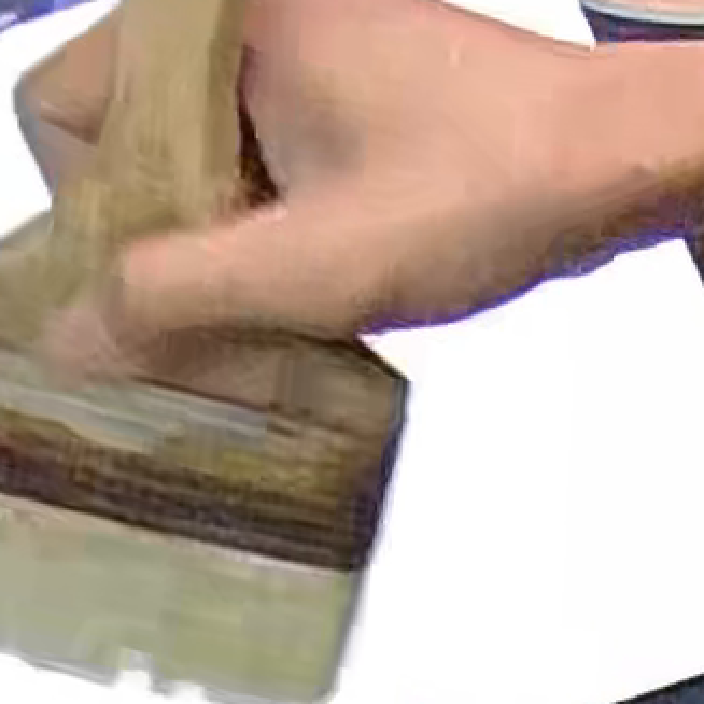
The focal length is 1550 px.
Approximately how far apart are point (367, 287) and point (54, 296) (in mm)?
58

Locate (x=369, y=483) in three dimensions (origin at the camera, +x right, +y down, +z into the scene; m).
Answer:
(0.003, 0.025, 0.295)

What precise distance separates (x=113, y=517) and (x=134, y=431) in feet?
0.072

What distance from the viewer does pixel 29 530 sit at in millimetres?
314

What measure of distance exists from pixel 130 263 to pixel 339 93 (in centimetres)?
4.5

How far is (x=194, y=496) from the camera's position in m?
0.299

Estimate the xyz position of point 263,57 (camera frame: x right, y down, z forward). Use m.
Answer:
(-0.015, -0.050, 0.266)

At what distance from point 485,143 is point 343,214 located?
0.028 meters

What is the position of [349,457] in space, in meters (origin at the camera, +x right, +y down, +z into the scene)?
(0.000, 0.020, 0.292)

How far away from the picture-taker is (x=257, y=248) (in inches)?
10.32

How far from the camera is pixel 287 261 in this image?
0.858ft

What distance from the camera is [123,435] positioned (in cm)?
29.7

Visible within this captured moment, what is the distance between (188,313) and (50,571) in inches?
3.18

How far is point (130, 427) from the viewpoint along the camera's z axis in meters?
0.295

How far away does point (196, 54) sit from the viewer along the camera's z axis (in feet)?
0.849

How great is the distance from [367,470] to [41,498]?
0.064 metres

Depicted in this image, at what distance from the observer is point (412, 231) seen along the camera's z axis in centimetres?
26.0

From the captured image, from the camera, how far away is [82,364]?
0.290m
